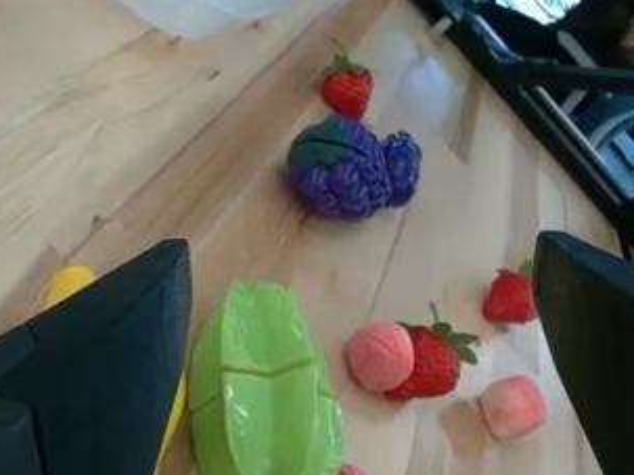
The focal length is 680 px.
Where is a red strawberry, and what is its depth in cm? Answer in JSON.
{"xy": [442, 348], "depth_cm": 31.0}
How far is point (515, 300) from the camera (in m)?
0.427
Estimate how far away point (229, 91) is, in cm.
36.0
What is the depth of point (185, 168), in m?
0.300
